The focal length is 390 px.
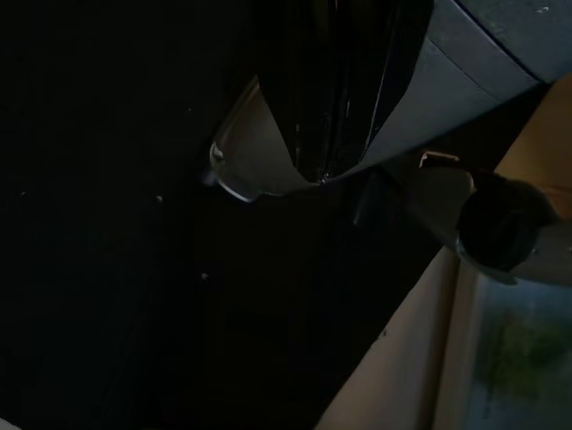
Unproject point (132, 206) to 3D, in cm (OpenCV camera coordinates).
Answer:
(-21.7, -1.2, 54.7)

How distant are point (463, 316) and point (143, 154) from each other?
2.066 ft

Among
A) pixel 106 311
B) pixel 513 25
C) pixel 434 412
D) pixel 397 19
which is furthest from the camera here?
pixel 434 412

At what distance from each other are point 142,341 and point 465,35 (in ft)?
1.86

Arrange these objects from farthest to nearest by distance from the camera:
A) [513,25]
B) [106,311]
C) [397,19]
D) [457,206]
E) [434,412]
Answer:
[434,412] > [106,311] > [457,206] > [513,25] > [397,19]

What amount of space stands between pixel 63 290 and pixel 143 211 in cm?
15.1

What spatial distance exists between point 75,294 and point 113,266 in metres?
0.06

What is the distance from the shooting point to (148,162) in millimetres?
550

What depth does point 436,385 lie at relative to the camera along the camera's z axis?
2.454ft

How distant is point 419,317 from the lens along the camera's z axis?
724mm

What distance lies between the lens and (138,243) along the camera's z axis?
1.806ft

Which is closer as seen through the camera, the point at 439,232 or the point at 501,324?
the point at 439,232

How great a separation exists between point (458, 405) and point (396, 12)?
2.613 feet

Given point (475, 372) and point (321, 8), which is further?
point (475, 372)

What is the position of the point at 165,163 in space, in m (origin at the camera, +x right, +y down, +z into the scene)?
(-0.171, -0.074, 0.555)

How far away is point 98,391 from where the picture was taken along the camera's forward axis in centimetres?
54.7

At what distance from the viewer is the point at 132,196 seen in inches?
21.52

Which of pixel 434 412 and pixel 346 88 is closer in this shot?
pixel 346 88

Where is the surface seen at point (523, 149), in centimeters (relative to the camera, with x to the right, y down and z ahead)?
(48.9, -13.5, 78.2)

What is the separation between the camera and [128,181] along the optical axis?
0.54 meters

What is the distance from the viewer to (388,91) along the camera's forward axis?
0.247ft

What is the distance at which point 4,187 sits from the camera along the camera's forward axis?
50.7 cm

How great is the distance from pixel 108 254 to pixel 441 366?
637 mm
